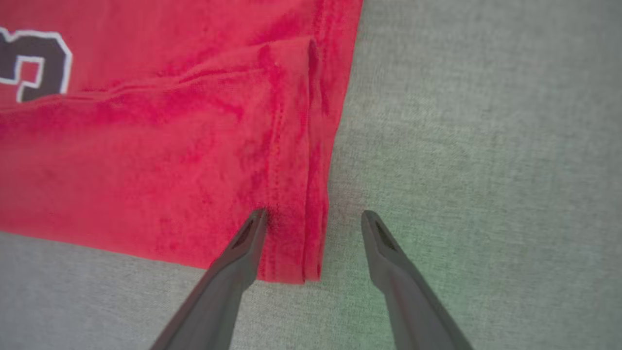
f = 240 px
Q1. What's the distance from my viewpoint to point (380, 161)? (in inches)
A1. That's 4.2 inches.

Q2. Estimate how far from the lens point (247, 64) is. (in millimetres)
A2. Depth: 104 millimetres.

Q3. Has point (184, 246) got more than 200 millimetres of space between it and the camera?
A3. No

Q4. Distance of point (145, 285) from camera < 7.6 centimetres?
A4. No

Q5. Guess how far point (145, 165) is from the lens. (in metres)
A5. It's 0.112 metres away.

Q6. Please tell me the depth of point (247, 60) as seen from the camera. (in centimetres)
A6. The depth is 10.4 centimetres.

